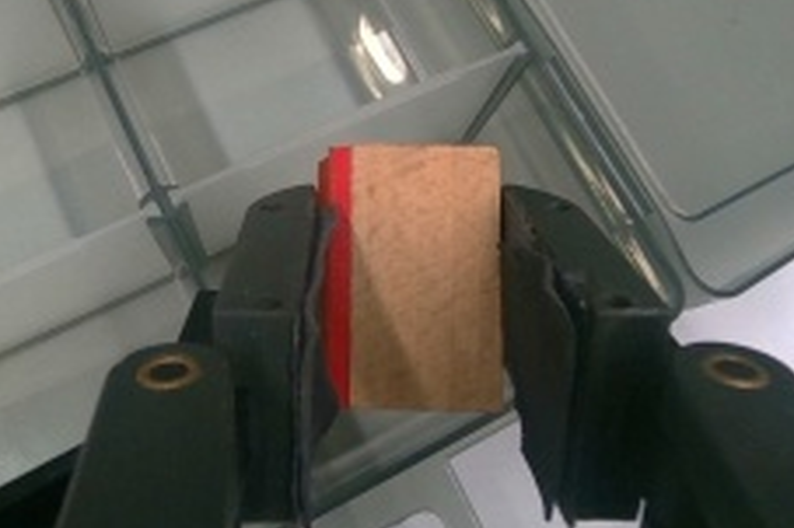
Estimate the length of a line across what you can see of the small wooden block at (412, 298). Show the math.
Physical span ≈ 2.9 cm
Edges: (410, 147), (415, 405)
Span in the image = √((415 − 410)² + (405 − 147)²) = 258 px
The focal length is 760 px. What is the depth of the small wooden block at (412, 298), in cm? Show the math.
Distance from the camera = focal length × physical span ÷ span in the image = 760 × 2.9 ÷ 258 = 8.5 cm
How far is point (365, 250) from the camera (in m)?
0.085
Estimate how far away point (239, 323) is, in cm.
6.8
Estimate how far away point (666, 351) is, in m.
0.070
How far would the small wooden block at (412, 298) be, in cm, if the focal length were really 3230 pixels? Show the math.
Distance from the camera = focal length × physical span ÷ span in the image = 3230 × 2.9 ÷ 258 = 36.3 cm
